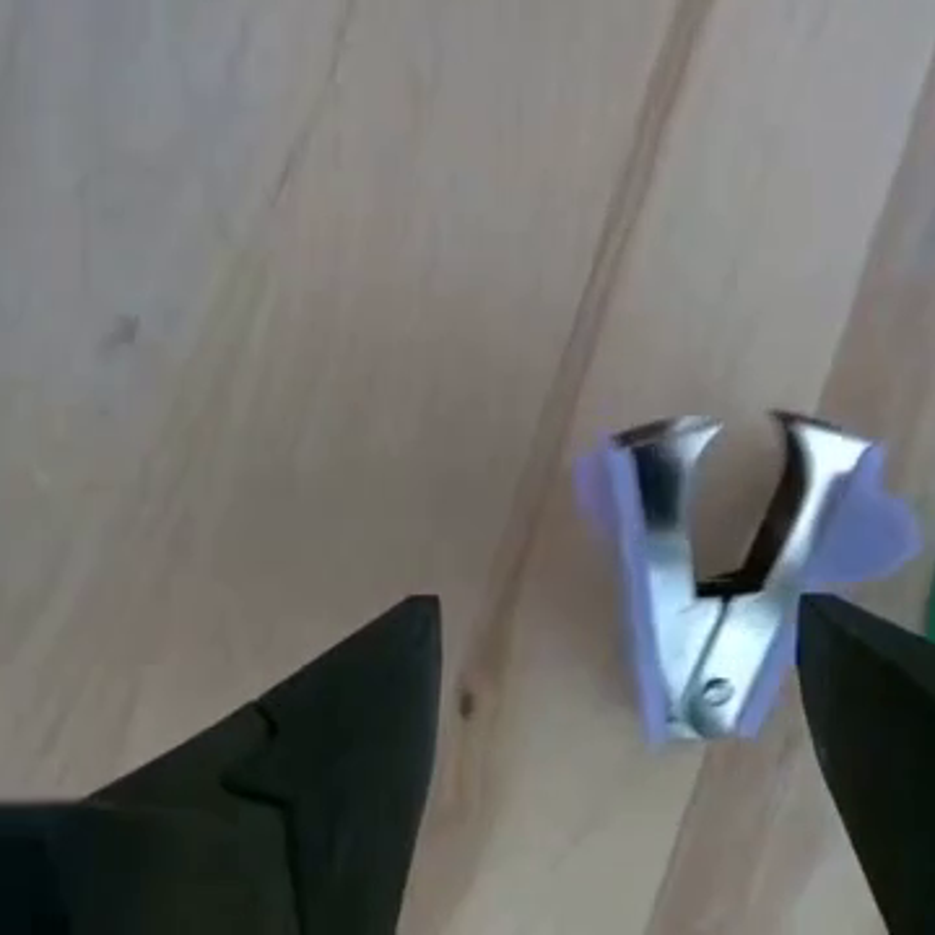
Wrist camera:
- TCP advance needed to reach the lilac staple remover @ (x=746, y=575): 2 cm
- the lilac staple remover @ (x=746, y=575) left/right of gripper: right
